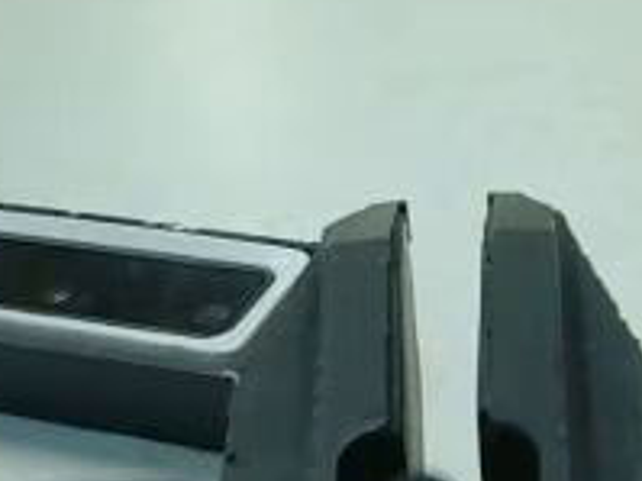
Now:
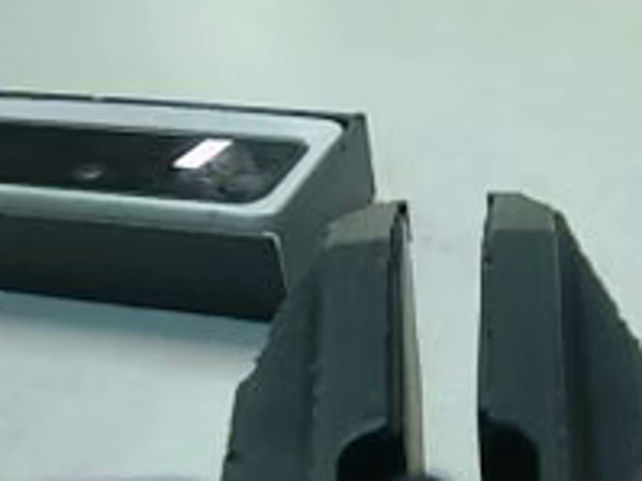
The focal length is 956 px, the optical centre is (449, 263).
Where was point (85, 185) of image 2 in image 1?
[53, 309]
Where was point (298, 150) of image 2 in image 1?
[265, 280]
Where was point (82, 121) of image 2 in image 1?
[57, 237]
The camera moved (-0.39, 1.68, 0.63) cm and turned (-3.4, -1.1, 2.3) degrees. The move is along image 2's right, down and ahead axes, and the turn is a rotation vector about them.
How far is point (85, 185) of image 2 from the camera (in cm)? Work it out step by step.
Same point in image 1: (53, 309)
Lens distortion: small
With the camera's turn undone = (53, 309) rotated by (3.4, 1.1, -2.3) degrees = (76, 267)
Disparity in y = 267 - 185 = 82 px
Pixels from centre = 267 - 263 = 4 px
Depth = (focal length * move down - pixels from centre * move ahead) / disparity = (956 * 1.68 - 4 * 0.63) / 82 = (1606.08 - 2.52) / 82 = 1603.56 / 82 = 19.6 cm
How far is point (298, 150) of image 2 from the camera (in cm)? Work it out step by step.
Same point in image 1: (265, 280)
Lens distortion: small
With the camera's turn undone = (265, 280) rotated by (3.4, 1.1, -2.3) degrees = (284, 230)
Disparity in y = 230 - 150 = 80 px
Pixels from centre = 230 - 263 = -33 px
Depth = (focal length * move down - pixels from centre * move ahead) / disparity = (956 * 1.68 - (-33) * 0.63) / 80 = (1606.08 - (-20.79)) / 80 = 1626.87 / 80 = 20.3 cm
